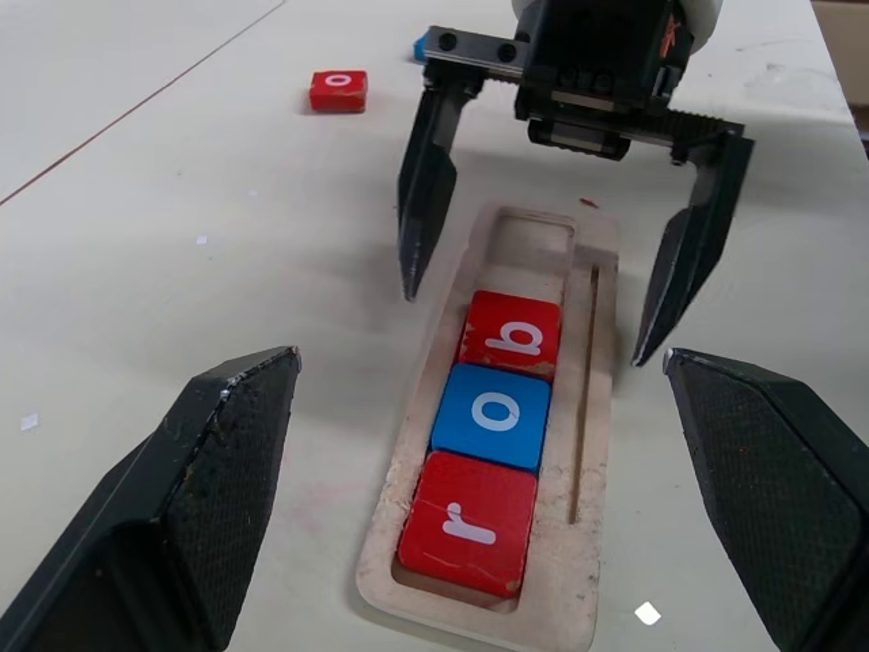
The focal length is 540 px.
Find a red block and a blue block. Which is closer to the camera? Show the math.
Red block: pixel (469, 522), depth ≈ 13.5 cm
Blue block: pixel (493, 410), depth ≈ 15.7 cm
Depths: 13.5 < 15.7
Closer: red block
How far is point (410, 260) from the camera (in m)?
0.181
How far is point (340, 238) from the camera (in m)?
0.219
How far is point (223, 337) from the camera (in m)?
0.184
